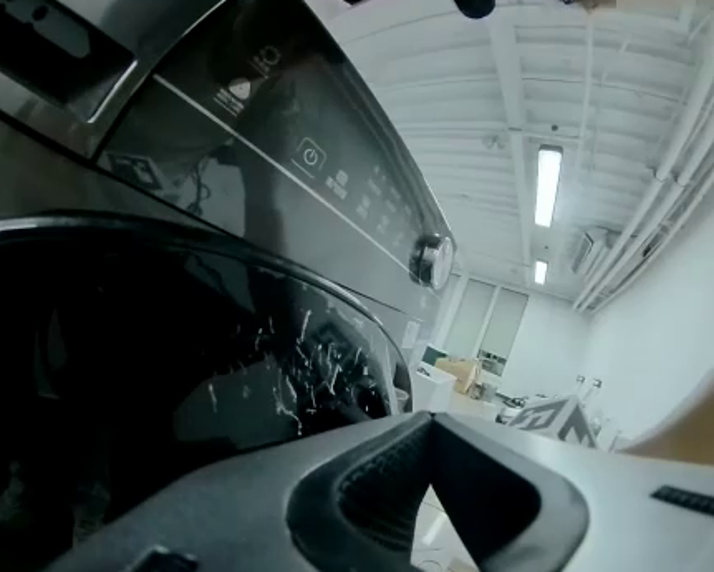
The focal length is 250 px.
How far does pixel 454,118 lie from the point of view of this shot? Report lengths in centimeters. 197.7 cm, roughly.
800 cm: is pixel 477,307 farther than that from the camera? No.
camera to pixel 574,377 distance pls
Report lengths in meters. That's 3.076 m.
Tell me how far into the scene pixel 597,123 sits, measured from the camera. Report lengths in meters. Approximately 1.110 m.
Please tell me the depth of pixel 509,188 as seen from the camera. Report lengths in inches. The depth is 96.0 in.
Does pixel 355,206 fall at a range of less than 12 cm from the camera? No.
